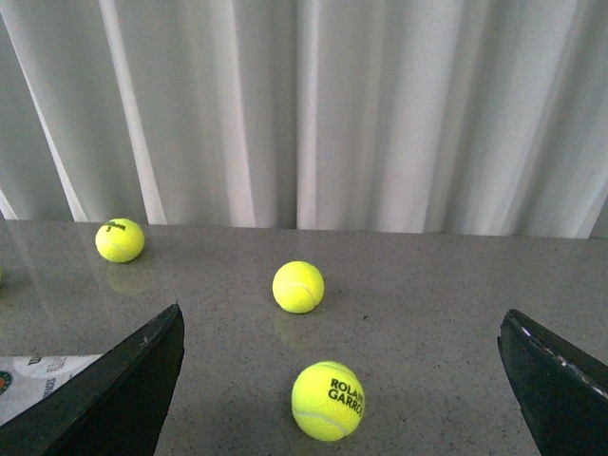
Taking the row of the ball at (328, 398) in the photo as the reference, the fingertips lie above it.
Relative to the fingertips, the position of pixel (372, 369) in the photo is lower.
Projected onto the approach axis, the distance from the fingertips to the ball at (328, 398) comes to 5.4 in.
